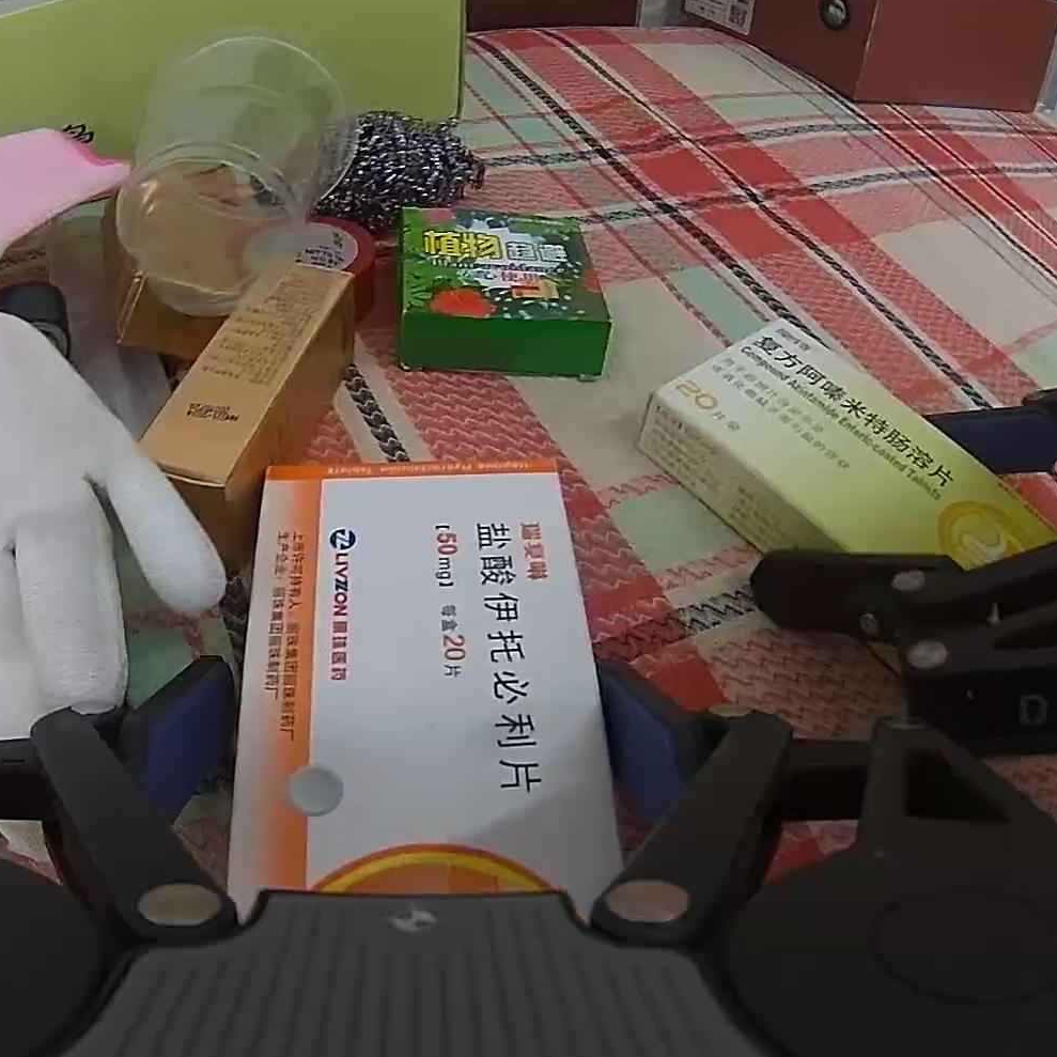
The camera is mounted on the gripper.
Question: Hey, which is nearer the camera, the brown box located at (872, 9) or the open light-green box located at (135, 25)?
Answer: the open light-green box

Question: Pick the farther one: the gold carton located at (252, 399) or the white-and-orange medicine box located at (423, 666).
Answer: the gold carton

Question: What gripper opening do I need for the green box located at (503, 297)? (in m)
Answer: ~0.061 m

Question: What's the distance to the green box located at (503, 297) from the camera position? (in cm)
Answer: ~22.2 cm

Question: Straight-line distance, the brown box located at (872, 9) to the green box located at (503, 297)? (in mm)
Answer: ~361 mm

